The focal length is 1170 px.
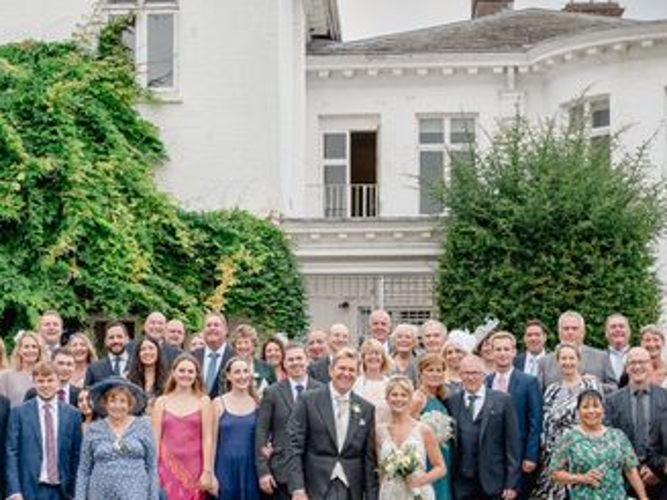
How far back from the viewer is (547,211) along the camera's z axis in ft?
55.0

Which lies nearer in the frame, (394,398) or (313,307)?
(394,398)

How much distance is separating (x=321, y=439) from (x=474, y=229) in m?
8.91

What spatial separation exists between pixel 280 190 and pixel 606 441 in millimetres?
9231

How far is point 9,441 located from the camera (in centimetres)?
860

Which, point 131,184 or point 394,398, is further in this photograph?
point 131,184

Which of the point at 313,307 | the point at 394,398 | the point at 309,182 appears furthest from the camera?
the point at 309,182

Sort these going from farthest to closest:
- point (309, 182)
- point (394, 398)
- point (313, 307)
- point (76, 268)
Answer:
point (309, 182) > point (313, 307) > point (76, 268) > point (394, 398)

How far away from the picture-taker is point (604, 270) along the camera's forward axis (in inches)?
661

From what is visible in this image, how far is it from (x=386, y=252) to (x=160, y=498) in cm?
964

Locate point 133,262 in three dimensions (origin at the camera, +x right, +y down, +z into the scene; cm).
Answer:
(-264, 16, 1531)

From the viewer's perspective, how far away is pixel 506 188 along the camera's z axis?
56.5ft

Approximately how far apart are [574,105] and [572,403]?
11814 millimetres

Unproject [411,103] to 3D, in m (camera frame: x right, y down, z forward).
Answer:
(1.45, -2.75, 22.19)

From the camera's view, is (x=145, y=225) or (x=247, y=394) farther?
(x=145, y=225)

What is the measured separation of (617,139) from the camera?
1980cm

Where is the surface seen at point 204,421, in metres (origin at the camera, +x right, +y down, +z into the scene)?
(-1.04, 1.39, 9.40)

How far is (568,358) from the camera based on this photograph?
31.9 feet

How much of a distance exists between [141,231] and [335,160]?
7130 mm

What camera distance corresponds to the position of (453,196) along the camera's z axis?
17422 millimetres

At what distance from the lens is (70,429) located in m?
8.96

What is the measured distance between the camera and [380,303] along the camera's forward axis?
18.4m

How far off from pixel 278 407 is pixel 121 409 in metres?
1.30
